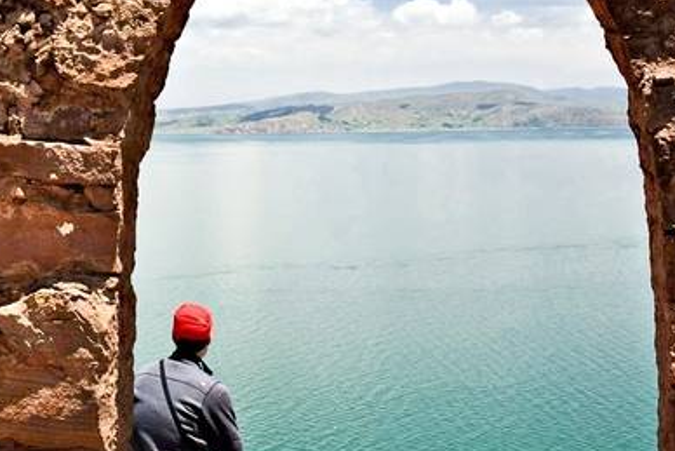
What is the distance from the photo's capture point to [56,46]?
4.97 metres

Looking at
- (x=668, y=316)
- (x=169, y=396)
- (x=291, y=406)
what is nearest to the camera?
(x=668, y=316)

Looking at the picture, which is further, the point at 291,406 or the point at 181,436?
the point at 291,406

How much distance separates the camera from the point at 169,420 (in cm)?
576

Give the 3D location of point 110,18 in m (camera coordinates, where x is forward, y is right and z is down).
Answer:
(4.94, -0.98, -0.90)

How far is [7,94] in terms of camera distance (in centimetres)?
507

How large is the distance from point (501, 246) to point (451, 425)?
1302 centimetres

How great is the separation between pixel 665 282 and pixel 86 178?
2.50m

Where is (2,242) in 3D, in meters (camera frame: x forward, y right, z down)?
(5.05, -1.47, 0.07)

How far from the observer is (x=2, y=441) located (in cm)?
512

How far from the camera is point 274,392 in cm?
1286

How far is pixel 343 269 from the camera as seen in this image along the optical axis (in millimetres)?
21970

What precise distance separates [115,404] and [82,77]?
1445 millimetres

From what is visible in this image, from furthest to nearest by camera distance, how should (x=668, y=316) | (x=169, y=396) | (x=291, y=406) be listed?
1. (x=291, y=406)
2. (x=169, y=396)
3. (x=668, y=316)

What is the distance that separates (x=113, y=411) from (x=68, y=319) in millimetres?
464

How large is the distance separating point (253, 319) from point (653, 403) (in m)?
6.51

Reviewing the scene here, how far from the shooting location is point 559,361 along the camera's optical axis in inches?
561

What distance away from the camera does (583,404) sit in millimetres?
12372

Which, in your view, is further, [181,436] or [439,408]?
[439,408]

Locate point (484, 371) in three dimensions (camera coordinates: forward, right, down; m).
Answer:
(14.08, 1.81, 1.79)

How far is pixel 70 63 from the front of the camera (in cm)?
495

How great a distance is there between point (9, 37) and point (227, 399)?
6.71 ft
